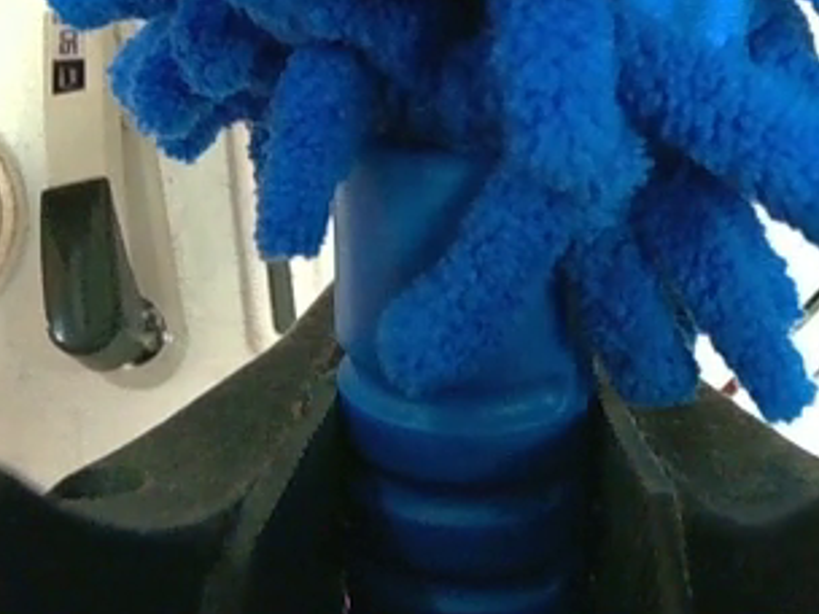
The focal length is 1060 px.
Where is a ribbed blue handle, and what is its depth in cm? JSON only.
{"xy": [470, 480], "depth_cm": 9.9}
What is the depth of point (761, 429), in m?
0.089
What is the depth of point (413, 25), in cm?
9.1
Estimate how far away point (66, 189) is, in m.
0.382
